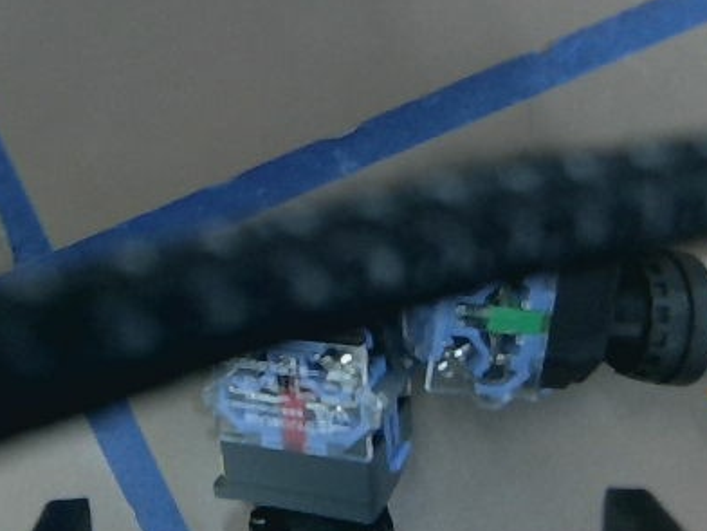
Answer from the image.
the surface at [361, 141] distance to camera: 7.3 inches
true distance the surface at [477, 362] to the surface at [62, 210]: 3.7 inches
the surface at [628, 437] depth from viewpoint: 8.6 inches
distance camera to the surface at [62, 210]: 6.9 inches
the surface at [477, 362] depth: 6.9 inches
range to the surface at [33, 441]: 7.3 inches
